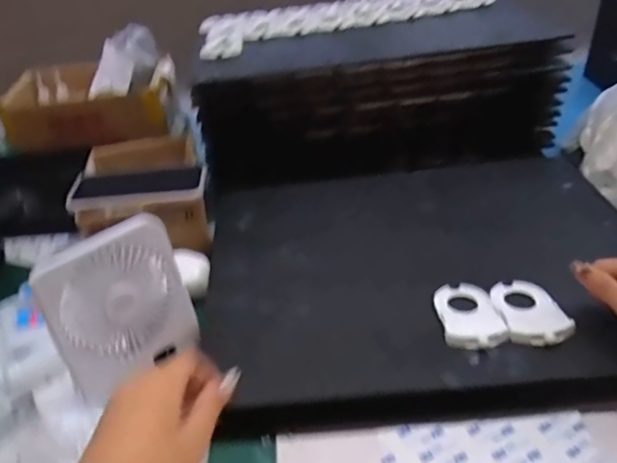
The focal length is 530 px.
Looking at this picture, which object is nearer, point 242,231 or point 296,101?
point 242,231

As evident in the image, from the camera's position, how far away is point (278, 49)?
0.780 meters

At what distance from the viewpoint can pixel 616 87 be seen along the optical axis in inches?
31.36

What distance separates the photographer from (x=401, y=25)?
0.822 meters

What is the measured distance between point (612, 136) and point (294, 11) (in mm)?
524

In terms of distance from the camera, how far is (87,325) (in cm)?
46.8

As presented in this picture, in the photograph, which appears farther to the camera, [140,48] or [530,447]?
[140,48]

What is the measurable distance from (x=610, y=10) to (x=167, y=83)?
763 mm

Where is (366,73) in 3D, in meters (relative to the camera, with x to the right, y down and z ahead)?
(0.073, -0.203, 0.687)

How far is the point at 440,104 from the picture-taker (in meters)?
0.726

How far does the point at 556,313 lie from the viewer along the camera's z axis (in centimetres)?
51.1

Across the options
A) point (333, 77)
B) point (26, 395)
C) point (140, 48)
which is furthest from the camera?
point (140, 48)

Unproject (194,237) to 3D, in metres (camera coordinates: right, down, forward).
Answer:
(-0.140, 0.008, 0.638)

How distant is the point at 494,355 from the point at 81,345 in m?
0.374

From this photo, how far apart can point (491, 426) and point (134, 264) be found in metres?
0.350

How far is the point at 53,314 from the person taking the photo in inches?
17.47

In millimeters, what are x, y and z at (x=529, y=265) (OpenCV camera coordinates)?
(224, 35, 556)

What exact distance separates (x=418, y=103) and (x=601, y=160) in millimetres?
269

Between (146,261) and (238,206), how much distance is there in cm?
23.9

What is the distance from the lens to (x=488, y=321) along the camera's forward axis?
20.13 inches

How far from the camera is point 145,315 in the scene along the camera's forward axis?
1.651 feet

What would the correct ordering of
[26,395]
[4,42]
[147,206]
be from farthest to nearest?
[4,42], [147,206], [26,395]

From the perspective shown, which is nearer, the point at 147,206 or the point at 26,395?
the point at 26,395
